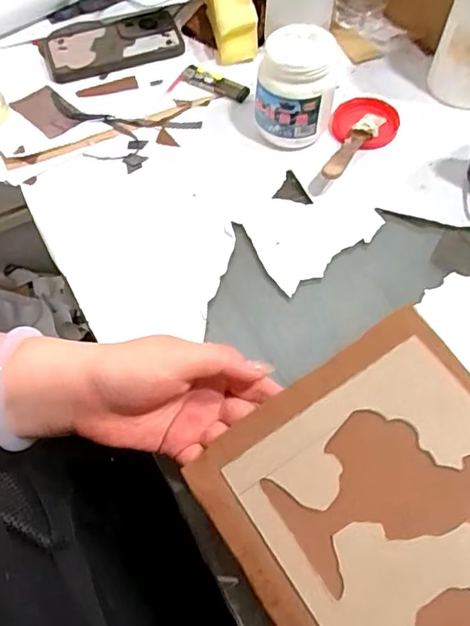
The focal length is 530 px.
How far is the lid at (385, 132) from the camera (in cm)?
56.7
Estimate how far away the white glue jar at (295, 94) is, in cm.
53.3
